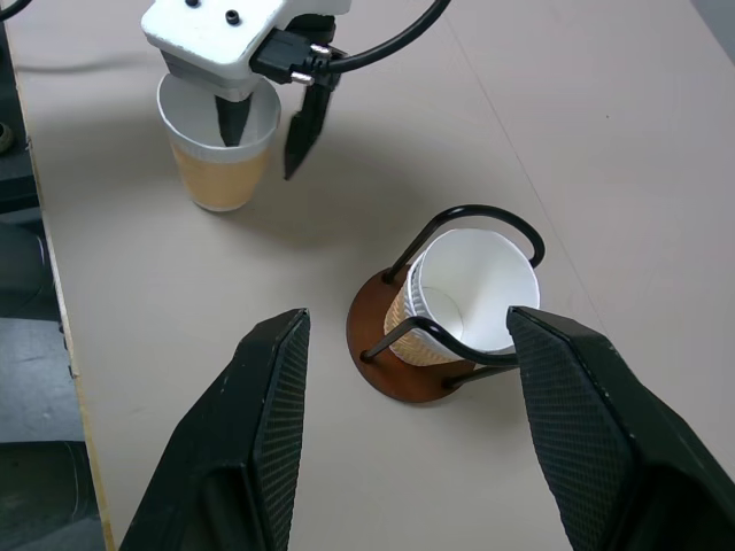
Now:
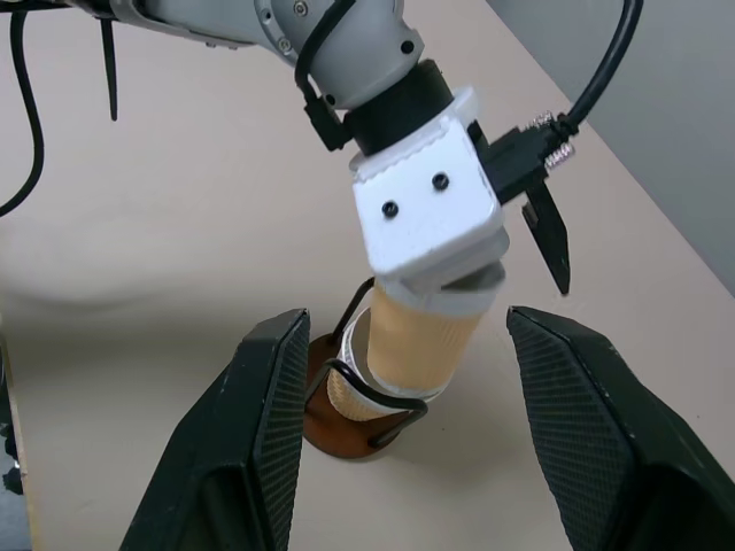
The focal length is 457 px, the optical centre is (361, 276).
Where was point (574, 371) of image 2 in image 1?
on the gripper
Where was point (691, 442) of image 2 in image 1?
on the gripper
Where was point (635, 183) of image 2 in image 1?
out of view
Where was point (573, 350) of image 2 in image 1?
on the gripper
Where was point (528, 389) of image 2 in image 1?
on the gripper
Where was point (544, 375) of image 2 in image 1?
on the gripper
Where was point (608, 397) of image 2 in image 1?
on the gripper
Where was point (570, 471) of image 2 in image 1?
on the gripper
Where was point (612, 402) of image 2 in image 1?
on the gripper
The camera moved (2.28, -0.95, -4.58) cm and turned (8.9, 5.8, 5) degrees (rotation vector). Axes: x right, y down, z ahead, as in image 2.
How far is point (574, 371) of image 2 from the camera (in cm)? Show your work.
In image 1: it moves with the camera, so can't triangulate
Depth by eye ≈ 7.3 cm
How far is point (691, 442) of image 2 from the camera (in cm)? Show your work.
In image 1: it moves with the camera, so can't triangulate
Depth by eye ≈ 6.2 cm
